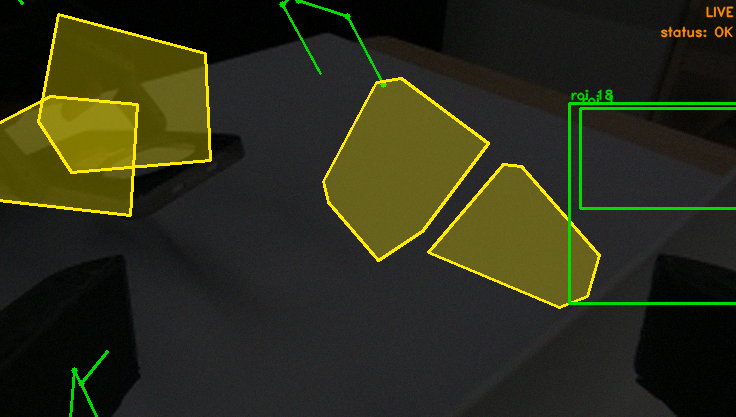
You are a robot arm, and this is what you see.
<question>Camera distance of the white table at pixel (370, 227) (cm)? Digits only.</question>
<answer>35.7</answer>
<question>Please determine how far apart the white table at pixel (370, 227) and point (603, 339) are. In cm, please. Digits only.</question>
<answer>19.0</answer>
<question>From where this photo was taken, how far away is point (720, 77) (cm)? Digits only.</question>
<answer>136.0</answer>
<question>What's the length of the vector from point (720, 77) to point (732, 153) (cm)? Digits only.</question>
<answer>107.6</answer>
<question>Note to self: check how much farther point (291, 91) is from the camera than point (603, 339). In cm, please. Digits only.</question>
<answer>37.2</answer>
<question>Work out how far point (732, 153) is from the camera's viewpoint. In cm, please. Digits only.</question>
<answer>48.0</answer>
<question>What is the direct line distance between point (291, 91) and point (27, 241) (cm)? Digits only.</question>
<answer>30.6</answer>
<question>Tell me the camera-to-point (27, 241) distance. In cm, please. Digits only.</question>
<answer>34.7</answer>
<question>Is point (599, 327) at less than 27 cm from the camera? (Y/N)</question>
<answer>Y</answer>
